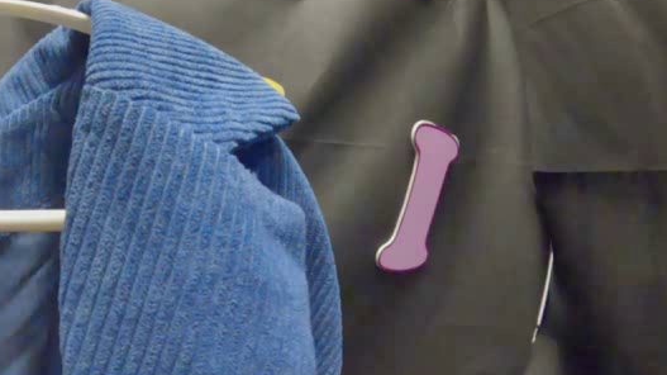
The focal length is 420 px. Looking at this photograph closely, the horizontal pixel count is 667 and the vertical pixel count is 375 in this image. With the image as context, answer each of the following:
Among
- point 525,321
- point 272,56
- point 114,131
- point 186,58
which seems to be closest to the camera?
point 114,131

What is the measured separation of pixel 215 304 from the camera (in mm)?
81

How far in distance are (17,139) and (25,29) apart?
0.544 m

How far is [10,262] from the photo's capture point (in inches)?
3.93

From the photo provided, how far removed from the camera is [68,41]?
109 millimetres

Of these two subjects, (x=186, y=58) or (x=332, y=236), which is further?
(x=332, y=236)

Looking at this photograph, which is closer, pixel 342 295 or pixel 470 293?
pixel 342 295

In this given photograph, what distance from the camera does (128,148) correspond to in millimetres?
78

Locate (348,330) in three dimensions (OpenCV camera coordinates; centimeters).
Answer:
(3.7, 26.8, 65.5)

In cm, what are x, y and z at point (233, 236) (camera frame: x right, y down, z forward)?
(-2.2, 1.2, 8.8)

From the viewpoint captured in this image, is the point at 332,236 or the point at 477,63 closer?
the point at 332,236

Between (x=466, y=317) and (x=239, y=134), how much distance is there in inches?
30.97

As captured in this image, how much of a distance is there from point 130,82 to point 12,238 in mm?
75

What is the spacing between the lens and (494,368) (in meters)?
0.802

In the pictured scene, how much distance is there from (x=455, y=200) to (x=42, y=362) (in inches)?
28.89

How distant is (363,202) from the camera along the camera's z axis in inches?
26.09

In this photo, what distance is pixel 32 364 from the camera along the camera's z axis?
0.097 metres

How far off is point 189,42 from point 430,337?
0.756 m

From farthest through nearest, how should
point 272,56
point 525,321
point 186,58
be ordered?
point 525,321
point 272,56
point 186,58

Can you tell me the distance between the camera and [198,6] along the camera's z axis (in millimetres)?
565

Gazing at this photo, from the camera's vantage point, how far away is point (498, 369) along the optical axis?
31.80 inches

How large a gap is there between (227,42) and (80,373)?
23.90 inches

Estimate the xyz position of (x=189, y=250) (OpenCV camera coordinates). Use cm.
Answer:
(-3.0, 1.5, 8.0)
